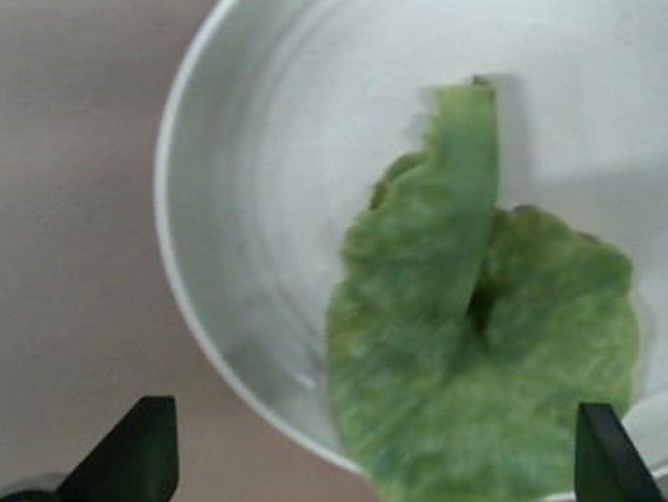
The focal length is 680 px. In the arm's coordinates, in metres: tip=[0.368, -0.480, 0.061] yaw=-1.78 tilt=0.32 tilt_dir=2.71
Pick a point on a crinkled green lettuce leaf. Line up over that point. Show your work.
Crinkled green lettuce leaf: at (481, 319)
Spot straight below the gripper: (397, 319)
Error right in the image ~ 0.026 m
Error up in the image ~ -0.004 m
Image right, in the arm's axes = (cos(yaw), sin(yaw)) = (cos(-1.78), sin(-1.78)) = (-0.208, -0.978)
Image up, in the arm's axes = (-sin(yaw), cos(yaw)) = (0.978, -0.208)
Move = error right * image right + error up * image up = 0.026 * (-0.208, -0.978) + (-0.004) * (0.978, -0.208) = (-0.009, -0.025) m
Target = tip + move = (0.368, -0.480) + (-0.009, -0.025) = (0.359, -0.505) m
Distance to move = sqrt((-0.009)**2 + (-0.025)**2) = 0.027 m
Already lined up (within 0.02 m)? 0.027 >= 0.02, so no
